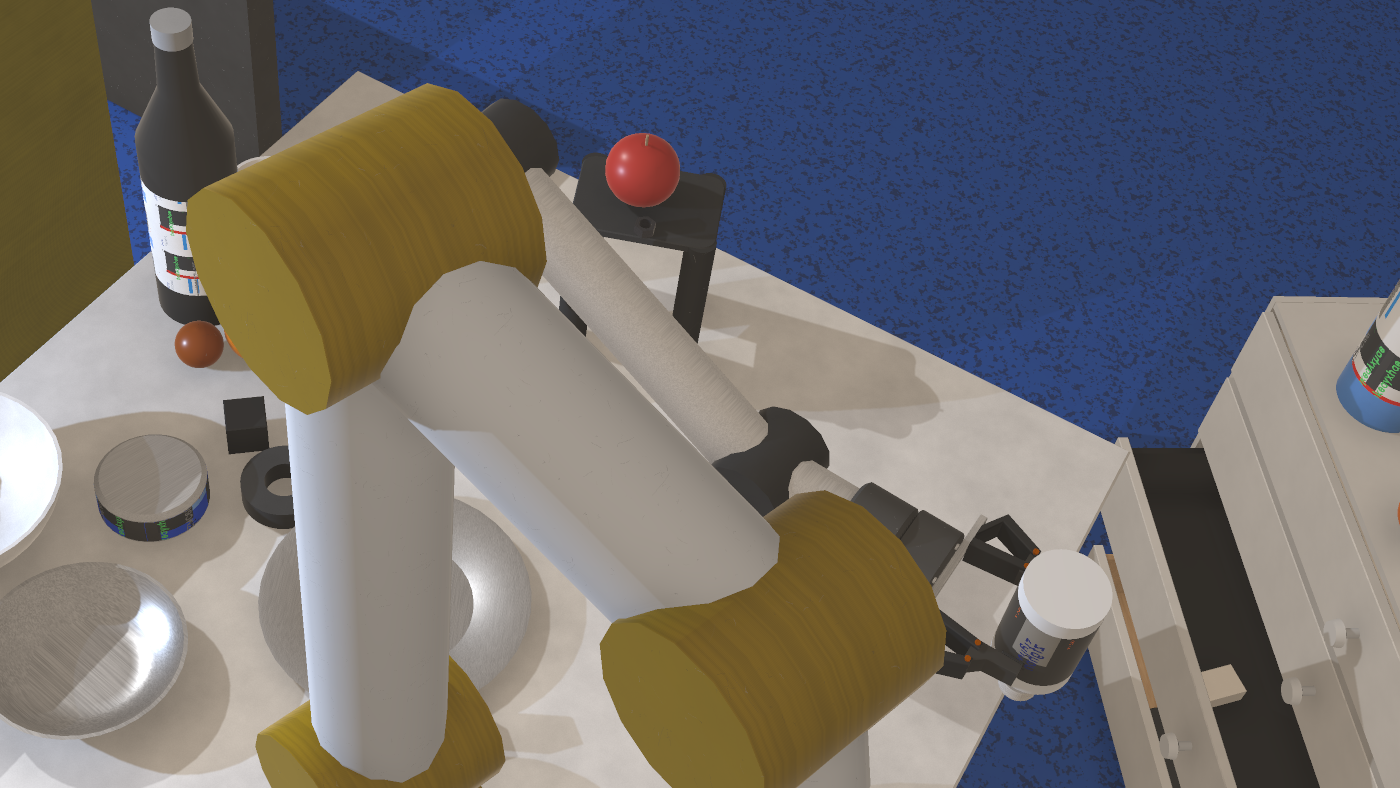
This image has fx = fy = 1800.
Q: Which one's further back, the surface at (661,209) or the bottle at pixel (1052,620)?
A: the surface at (661,209)
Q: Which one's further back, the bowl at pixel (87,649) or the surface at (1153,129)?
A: the surface at (1153,129)
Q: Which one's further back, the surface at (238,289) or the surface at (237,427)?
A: the surface at (237,427)
